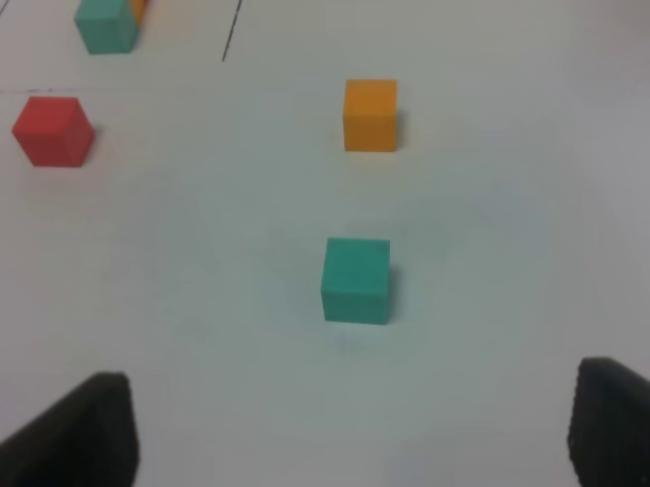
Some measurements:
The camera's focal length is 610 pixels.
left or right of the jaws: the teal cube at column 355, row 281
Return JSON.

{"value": "right"}

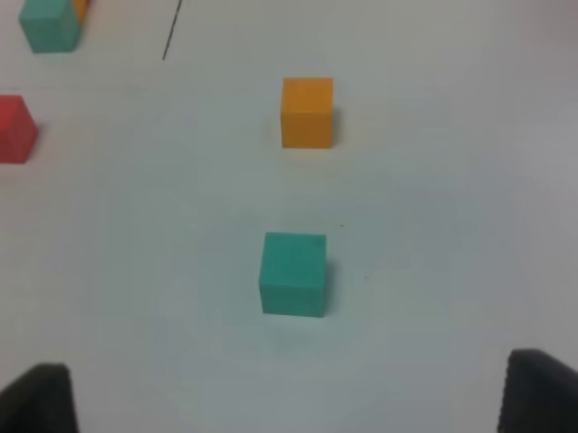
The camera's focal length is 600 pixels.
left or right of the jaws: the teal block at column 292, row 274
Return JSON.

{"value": "right"}

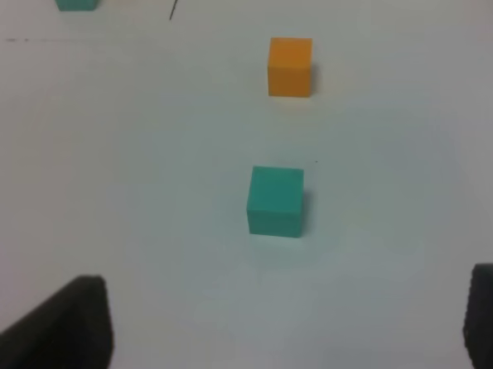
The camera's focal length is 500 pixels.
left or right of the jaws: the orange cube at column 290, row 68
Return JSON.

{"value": "right"}

